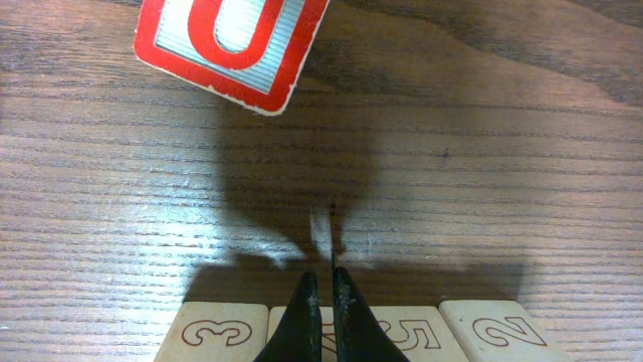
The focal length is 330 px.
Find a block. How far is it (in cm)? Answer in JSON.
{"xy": [217, 330], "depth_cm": 10.0}
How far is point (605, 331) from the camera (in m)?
0.126
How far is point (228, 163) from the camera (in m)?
0.097
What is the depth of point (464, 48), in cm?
9.1
